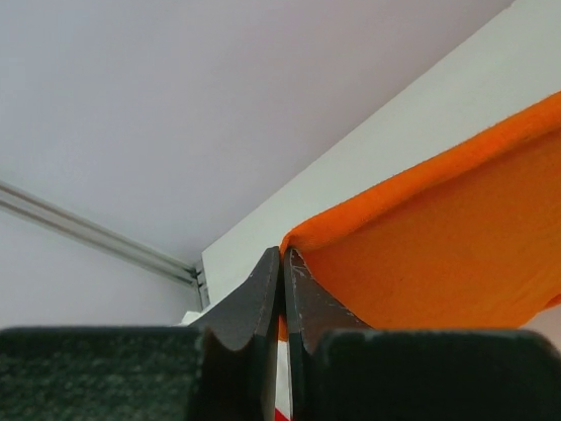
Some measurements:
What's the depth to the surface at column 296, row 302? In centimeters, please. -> Roughly 9 centimeters.
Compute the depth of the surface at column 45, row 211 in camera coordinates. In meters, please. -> Roughly 0.65 meters.
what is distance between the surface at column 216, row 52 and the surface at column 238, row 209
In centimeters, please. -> Close to 31 centimeters.
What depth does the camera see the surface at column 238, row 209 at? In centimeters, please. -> Depth: 78 centimeters.
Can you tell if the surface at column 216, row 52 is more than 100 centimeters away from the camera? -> Nope
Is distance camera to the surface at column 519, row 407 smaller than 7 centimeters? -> Yep
